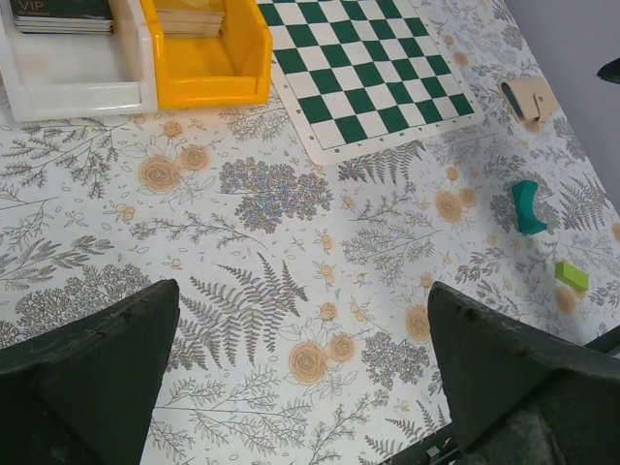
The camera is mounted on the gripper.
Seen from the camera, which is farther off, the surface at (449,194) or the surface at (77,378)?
surface at (449,194)
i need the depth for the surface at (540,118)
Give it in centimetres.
72.1
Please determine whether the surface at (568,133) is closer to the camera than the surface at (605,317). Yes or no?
No
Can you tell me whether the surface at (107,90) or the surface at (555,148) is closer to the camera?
surface at (107,90)
